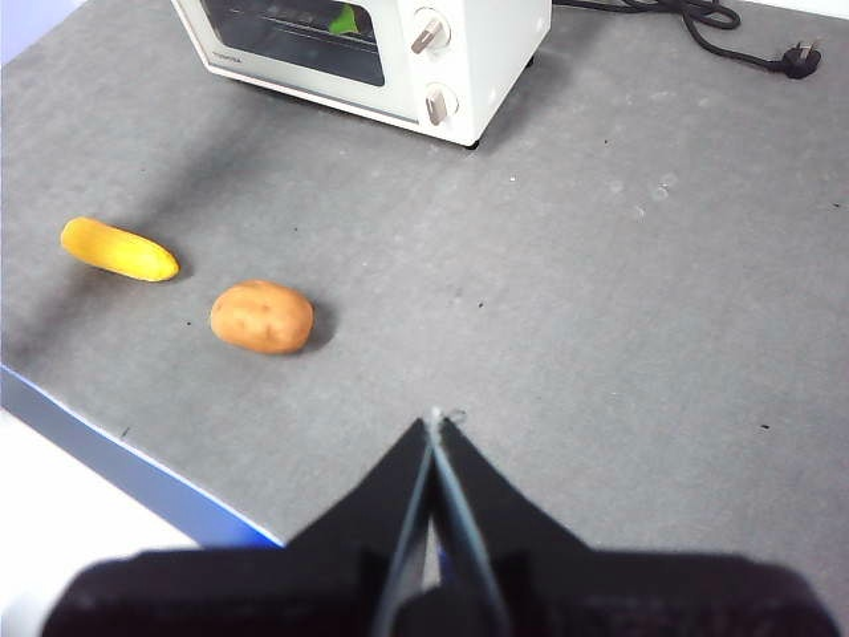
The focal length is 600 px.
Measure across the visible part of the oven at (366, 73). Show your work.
Actual size ~ 36.8 cm
Opposite edges: (212, 73), (522, 73)
Size in pixels = 522 - 212 = 310 px
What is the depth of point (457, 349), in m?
0.53
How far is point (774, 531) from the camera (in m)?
0.43
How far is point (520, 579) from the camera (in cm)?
6.1
